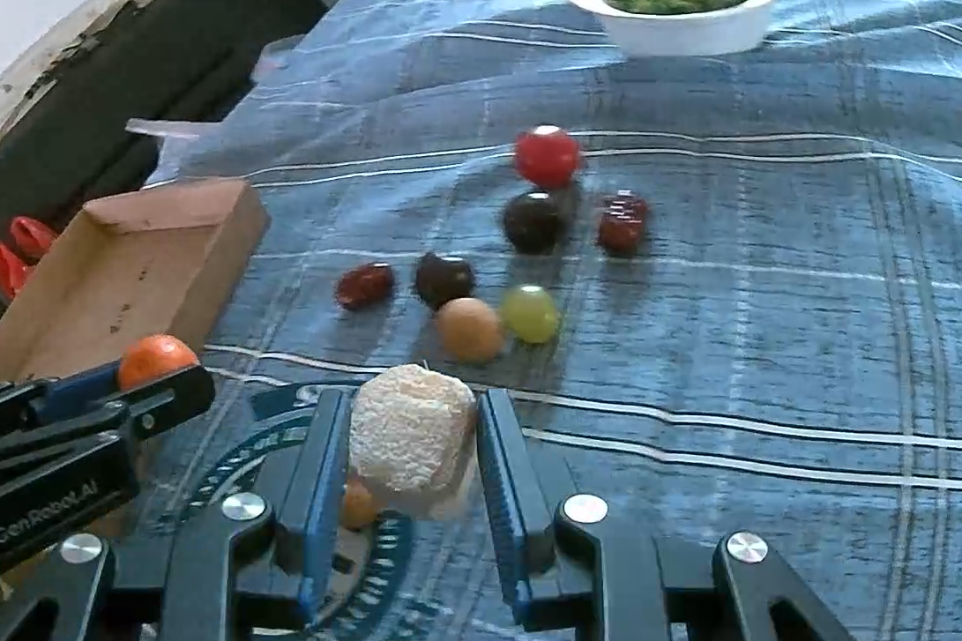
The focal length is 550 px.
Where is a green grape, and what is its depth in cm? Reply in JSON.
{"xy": [526, 308], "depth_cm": 20.8}
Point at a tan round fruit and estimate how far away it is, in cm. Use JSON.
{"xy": [472, 336], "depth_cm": 21.1}
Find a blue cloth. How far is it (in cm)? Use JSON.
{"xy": [859, 344], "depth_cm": 14.8}
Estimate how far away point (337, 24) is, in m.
0.583
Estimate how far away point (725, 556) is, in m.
0.062
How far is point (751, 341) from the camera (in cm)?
17.2
